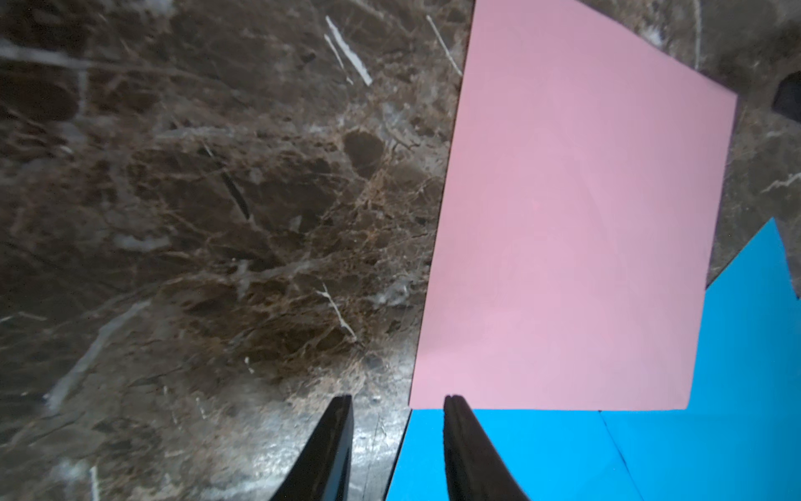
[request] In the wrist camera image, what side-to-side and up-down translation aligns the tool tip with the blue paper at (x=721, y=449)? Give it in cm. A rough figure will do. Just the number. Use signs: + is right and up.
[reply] [+22, -11]
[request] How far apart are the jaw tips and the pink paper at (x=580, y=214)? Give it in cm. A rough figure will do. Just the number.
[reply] 13
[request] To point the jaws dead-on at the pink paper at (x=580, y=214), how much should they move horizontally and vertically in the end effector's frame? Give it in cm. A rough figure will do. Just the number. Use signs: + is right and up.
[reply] [+9, +4]
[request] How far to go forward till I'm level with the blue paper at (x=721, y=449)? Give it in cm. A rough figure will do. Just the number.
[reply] 5
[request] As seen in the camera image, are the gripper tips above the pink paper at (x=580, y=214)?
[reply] no
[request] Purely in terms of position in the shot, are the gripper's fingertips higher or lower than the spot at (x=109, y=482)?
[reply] higher
